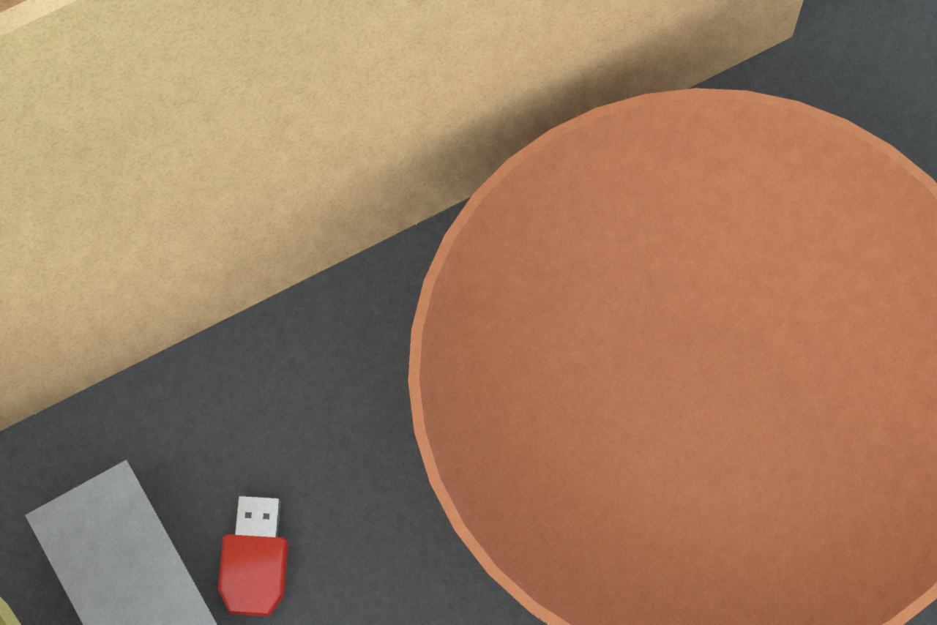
camera to the point at (520, 404) distance pls
[inches] Leave out the unit. Answer: 25.8
Work out how far the USB stick @ (254, 559) is from the bowl @ (690, 369). [inches] Leave out the unit. Answer: 5.5
The point at (234, 411): less than 20 inches from camera? Answer: No
Tell me which of the point at (418, 438) and the point at (676, 88) is more distant from the lens. Answer: point at (676, 88)
Give an estimate of the distance between the point at (234, 411) and the point at (12, 1). [inches] Leave out the unit. Answer: 6.0
distance camera the point at (55, 385)
[inches] Leave out the unit. Answer: 25.7
